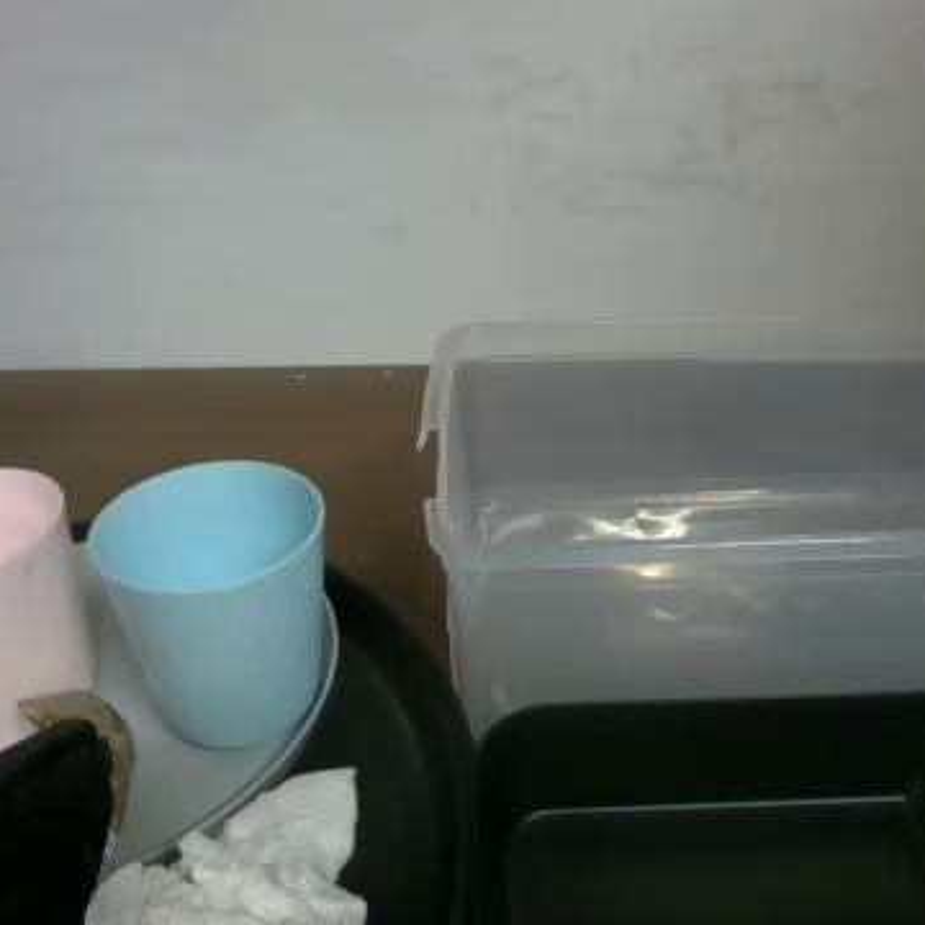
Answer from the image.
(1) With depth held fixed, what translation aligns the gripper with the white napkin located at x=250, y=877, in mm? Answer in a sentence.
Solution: I'd say 71mm to the left and 130mm down.
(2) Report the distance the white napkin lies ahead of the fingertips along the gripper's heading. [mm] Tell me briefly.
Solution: 89mm from the fingertips.
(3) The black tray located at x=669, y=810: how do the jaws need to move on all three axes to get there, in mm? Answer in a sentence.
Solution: Shift 56mm to the right, 158mm down and 139mm forward.
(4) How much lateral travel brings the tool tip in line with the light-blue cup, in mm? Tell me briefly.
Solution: 115mm to the left, more or less.
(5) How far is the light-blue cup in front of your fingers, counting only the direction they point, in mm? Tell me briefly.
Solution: About 205mm along the axis.
